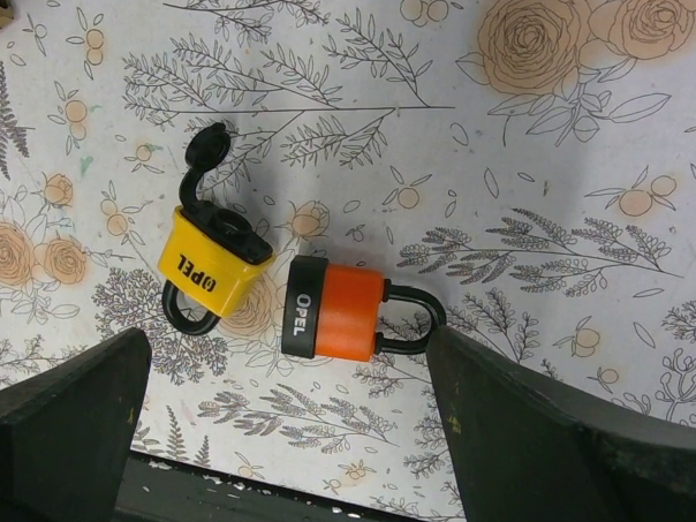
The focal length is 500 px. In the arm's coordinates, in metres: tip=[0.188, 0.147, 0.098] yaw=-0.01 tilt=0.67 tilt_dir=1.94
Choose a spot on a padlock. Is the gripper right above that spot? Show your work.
Padlock: pixel (338, 294)
Going straight down, the gripper lands at: (338, 275)
Gap right in the picture ≈ 0.000 m
Gap up in the picture ≈ -0.008 m
Picture right, in the arm's axes = (cos(yaw), sin(yaw)) = (cos(-0.01), sin(-0.01)) = (1.000, -0.010)
Picture up, in the arm's axes = (-sin(yaw), cos(yaw)) = (0.010, 1.000)
Move = gap right × picture right + gap up × picture up = 0.000 × (1.000, -0.010) + (-0.008) × (0.010, 1.000) = (0.000, -0.008) m
Target = tip + move = (0.188, 0.147) + (0.000, -0.008) = (0.188, 0.139) m
Distance to move = √(0.000² + (-0.008)²) = 0.008 m
Lined up (within 0.02 m)? 0.008 < 0.02, so yes
